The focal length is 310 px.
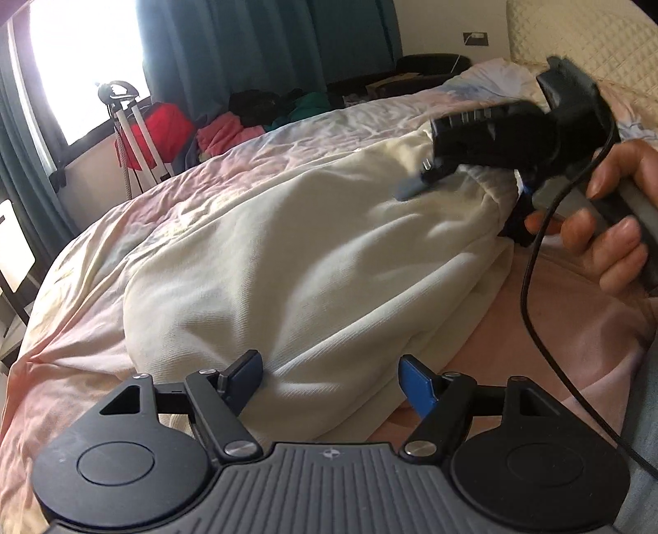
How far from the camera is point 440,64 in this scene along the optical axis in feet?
4.33

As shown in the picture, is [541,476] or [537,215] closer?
[541,476]

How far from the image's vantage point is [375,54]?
1.36 m

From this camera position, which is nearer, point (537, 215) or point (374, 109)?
point (537, 215)

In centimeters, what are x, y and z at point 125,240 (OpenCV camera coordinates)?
(-37.9, -8.5, 46.2)

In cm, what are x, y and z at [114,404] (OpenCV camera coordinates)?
(-6.8, 3.7, 7.3)

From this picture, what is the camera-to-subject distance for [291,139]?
1.941ft

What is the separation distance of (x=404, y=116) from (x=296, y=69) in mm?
1071

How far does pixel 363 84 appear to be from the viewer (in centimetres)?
143.1

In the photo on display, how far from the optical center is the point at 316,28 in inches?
46.31

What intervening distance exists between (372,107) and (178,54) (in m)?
1.12

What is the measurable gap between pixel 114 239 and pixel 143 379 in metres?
0.53

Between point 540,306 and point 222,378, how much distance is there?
0.24 m

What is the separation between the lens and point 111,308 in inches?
13.78

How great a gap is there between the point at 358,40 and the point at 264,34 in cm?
51.7

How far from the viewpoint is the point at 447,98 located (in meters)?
0.68

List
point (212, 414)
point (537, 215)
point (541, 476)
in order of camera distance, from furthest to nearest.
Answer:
point (537, 215), point (212, 414), point (541, 476)

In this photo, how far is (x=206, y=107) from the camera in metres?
1.22

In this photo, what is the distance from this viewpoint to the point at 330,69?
134.8 centimetres

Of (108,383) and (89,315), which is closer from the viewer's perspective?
(108,383)

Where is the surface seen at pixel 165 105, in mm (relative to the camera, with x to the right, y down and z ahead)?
(-734, -796, 1023)

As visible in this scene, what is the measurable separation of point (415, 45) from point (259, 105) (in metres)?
1.06

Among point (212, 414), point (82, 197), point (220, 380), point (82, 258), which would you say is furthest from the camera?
point (82, 197)
